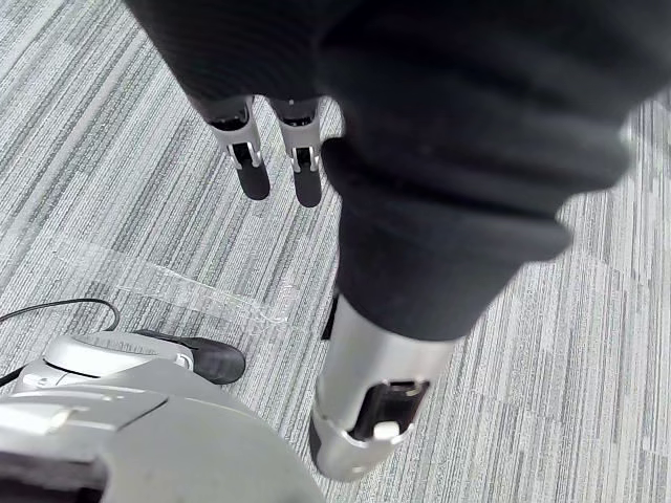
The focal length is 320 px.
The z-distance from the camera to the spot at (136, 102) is 58.5 cm.
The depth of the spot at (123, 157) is 56.2 cm.
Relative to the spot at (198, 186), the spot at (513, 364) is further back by 18.9 cm.
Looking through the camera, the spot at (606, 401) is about 87.7 cm away.
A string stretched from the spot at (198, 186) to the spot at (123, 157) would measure 12.9 cm.
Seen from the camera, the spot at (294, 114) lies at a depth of 13.4 cm.
